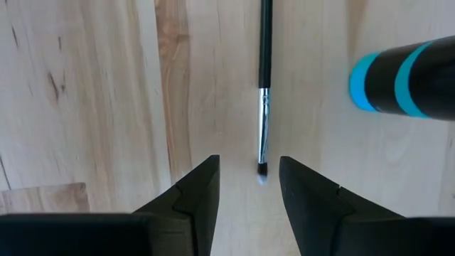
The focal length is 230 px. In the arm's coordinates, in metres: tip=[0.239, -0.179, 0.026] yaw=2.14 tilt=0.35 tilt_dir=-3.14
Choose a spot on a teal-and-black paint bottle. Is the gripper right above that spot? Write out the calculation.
Teal-and-black paint bottle: at (402, 84)
Spot straight below the gripper: (239, 161)
Gap right in the picture: about 0.062 m
Gap up in the picture: about 0.039 m
Picture right, in the arm's axes = (cos(yaw), sin(yaw)) = (cos(2.14), sin(2.14)) = (-0.539, 0.842)
Picture up, in the arm's axes = (-sin(yaw), cos(yaw)) = (-0.842, -0.539)
Move = gap right * picture right + gap up * picture up = 0.062 * (-0.539, 0.842) + 0.039 * (-0.842, -0.539) = (-0.066, 0.031) m
Target = tip + move = (0.239, -0.179) + (-0.066, 0.031) = (0.173, -0.148) m
Length of the move = sqrt((-0.066)^2 + 0.031^2) = 0.073 m
Lined up (within 0.02 m)? 0.073 >= 0.02, so no
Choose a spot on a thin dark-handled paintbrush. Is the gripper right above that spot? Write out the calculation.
Thin dark-handled paintbrush: at (264, 84)
Spot straight below the gripper: (239, 161)
Gap right in the picture: about 0.011 m
Gap up in the picture: about 0.042 m
Picture right, in the arm's axes = (cos(yaw), sin(yaw)) = (cos(2.14), sin(2.14)) = (-0.539, 0.842)
Picture up, in the arm's axes = (-sin(yaw), cos(yaw)) = (-0.842, -0.539)
Move = gap right * picture right + gap up * picture up = 0.011 * (-0.539, 0.842) + 0.042 * (-0.842, -0.539) = (-0.041, -0.013) m
Target = tip + move = (0.239, -0.179) + (-0.041, -0.013) = (0.198, -0.192) m
Length of the move = sqrt((-0.041)^2 + (-0.013)^2) = 0.043 m
Lined up (within 0.02 m)? 0.043 >= 0.02, so no
